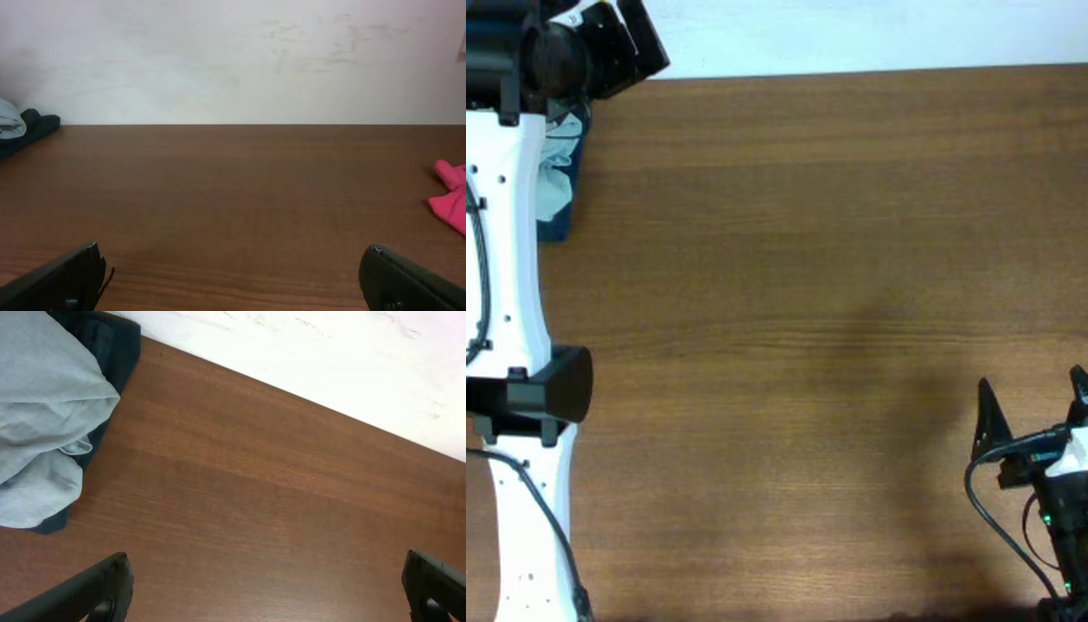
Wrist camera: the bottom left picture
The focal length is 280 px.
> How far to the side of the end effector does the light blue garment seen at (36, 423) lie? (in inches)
Best guess: 8.2 in to the left.
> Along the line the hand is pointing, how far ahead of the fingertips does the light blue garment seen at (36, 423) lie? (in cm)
16.8 cm.
